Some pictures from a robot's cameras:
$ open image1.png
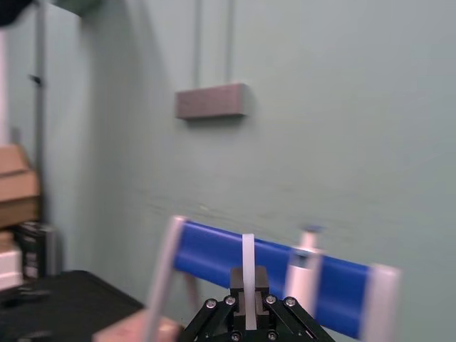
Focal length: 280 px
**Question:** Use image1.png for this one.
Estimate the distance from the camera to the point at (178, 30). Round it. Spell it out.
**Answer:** ninety-seven centimetres

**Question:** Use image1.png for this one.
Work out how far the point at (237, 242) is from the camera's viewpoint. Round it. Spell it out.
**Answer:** thirty-six centimetres

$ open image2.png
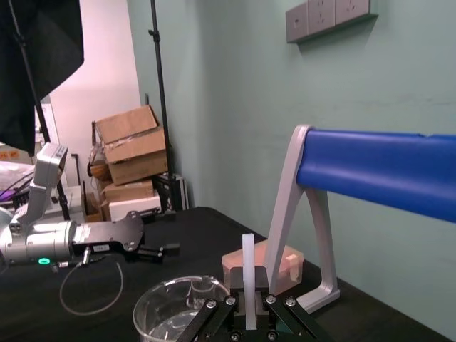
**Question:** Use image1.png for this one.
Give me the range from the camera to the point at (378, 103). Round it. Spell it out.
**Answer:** sixty centimetres

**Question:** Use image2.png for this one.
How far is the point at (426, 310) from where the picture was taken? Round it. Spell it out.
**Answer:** sixty-four centimetres

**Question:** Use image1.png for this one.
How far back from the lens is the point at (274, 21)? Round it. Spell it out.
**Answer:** seventy-five centimetres

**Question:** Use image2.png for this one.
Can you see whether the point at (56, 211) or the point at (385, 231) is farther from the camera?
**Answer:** the point at (56, 211)

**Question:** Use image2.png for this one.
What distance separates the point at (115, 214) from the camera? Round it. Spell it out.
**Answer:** one hundred seventy-five centimetres

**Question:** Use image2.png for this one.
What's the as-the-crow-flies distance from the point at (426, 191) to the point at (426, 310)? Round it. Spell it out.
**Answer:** fifty-seven centimetres

